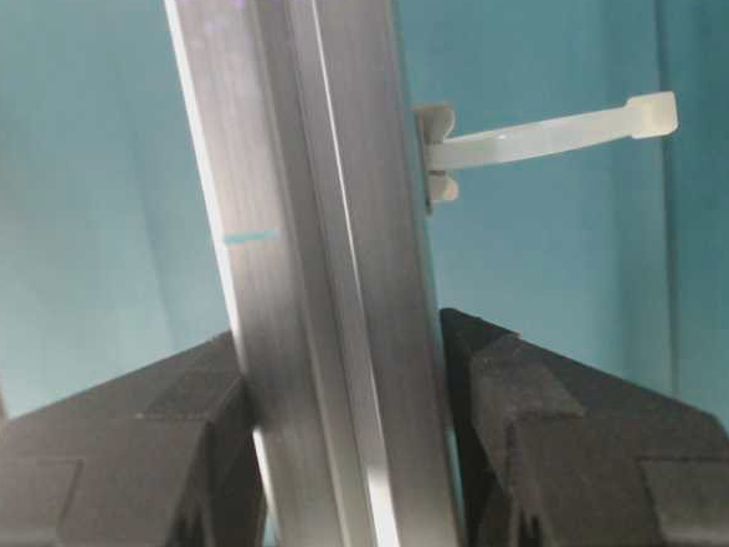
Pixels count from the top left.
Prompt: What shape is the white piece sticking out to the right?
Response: It is a thin, slightly curved strip with a blocky end.

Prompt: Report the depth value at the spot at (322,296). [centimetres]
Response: The depth of the spot at (322,296) is 11.7 centimetres.

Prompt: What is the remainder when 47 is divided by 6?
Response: 5

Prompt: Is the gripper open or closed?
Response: The gripper looks closed around the thing between its fingers.

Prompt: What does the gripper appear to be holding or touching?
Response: A long grey metallic-looking piece

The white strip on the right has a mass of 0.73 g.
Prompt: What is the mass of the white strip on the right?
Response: The white strip has a mass of 0.73 g.

